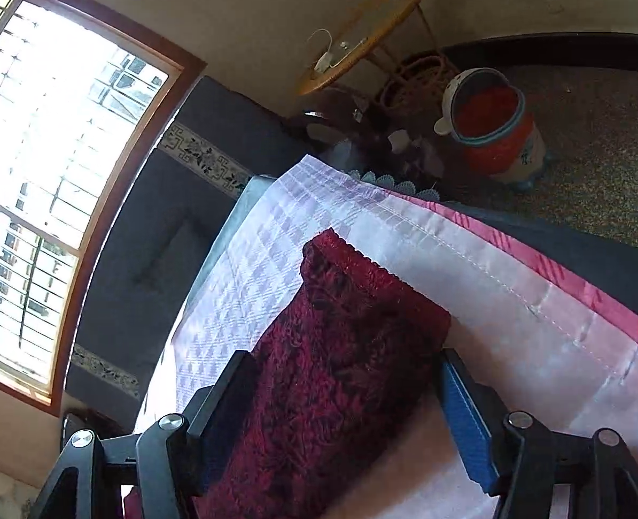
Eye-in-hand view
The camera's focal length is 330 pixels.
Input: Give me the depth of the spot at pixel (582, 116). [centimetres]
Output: 64.8 centimetres
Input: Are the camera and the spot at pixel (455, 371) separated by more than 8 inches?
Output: No
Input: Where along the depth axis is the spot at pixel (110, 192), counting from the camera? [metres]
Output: 1.135 metres
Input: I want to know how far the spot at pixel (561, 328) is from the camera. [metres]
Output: 0.094 metres
